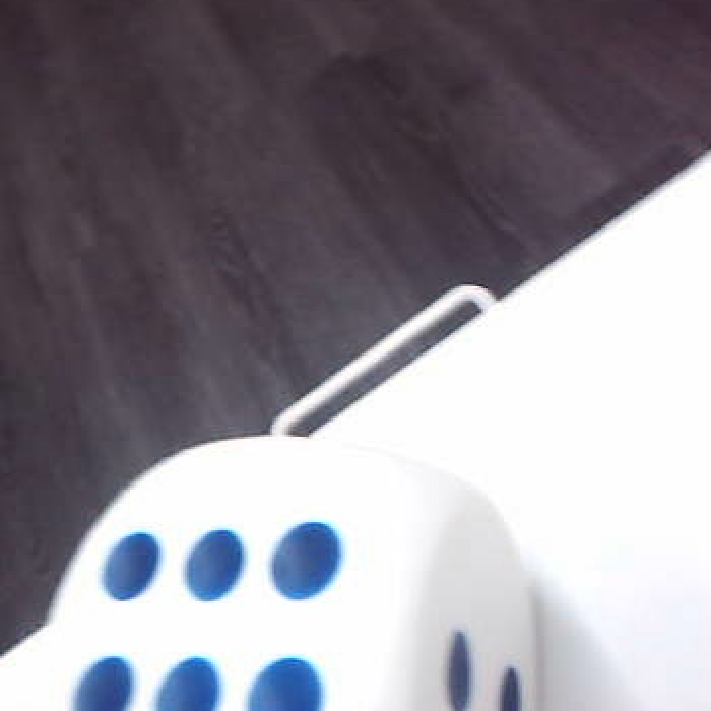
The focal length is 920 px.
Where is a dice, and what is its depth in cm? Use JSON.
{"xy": [295, 642], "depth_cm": 16.4}
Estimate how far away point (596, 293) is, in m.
0.261
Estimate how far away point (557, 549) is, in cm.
23.4
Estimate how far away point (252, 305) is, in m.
1.267
